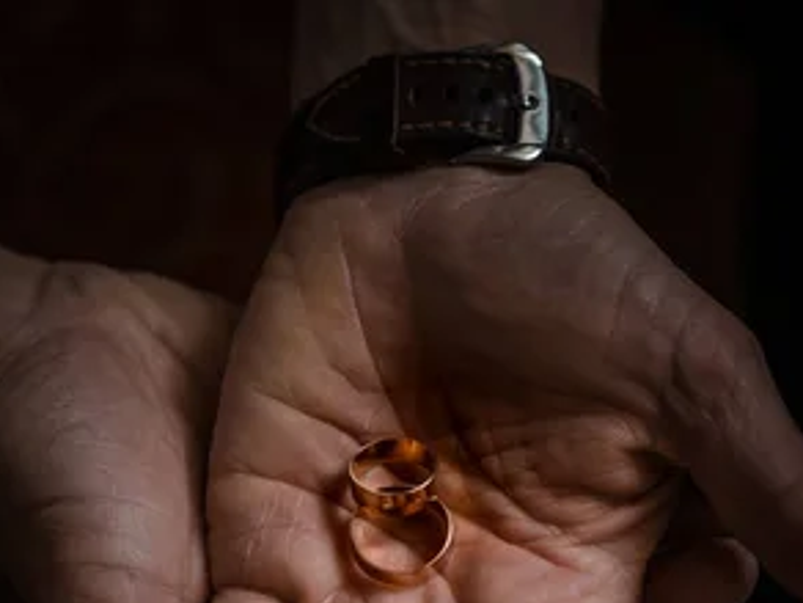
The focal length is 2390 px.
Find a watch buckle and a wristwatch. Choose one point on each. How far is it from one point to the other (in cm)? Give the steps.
Watch buckle: at (526, 108), depth ≈ 47.5 cm
Wristwatch: at (444, 119), depth ≈ 47.7 cm
Difference across the image ≈ 1.6 cm
Depth difference = 47.7 - 47.5 = 0.2 cm
Distance = √(difference across the image² + depth difference²) = √(1.6² + 0.2²) = 1.6 cm
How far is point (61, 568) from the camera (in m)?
0.448
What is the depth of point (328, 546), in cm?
46.1
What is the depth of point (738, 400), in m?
0.420
